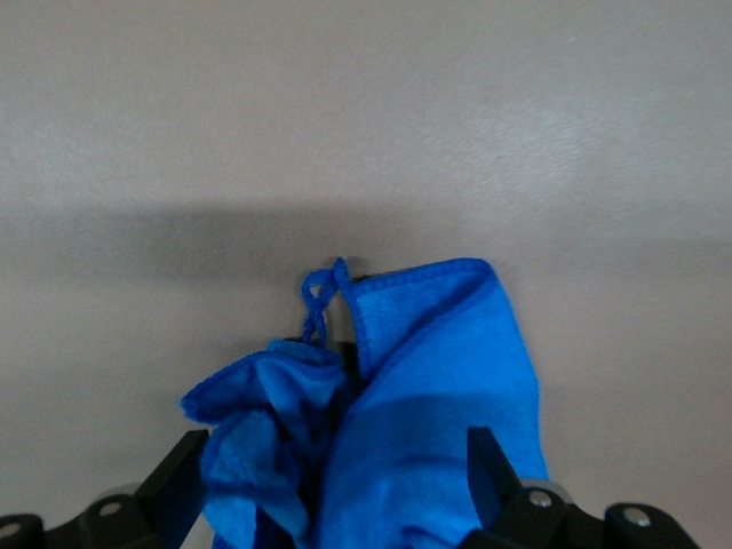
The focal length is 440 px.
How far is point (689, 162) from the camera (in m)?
0.16
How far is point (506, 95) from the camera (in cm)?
16.2
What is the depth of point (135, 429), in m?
0.19
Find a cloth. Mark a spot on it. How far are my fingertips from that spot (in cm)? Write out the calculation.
Where the fingertips would meet: at (339, 437), depth ~ 16.4 cm
Cloth: at (326, 458), depth ~ 16.0 cm
Ahead = object depth - fingertip depth = 16.0 - 16.4 = -0.4 cm
Right of the fingertips ~ -0.4 cm
Down from the fingertips ~ 0.6 cm
Straight-line distance = sqrt(ahead**2 + right**2 + down**2) = sqrt((-0.4)**2 + (-0.4)**2 + 0.6**2) = 0.8 cm
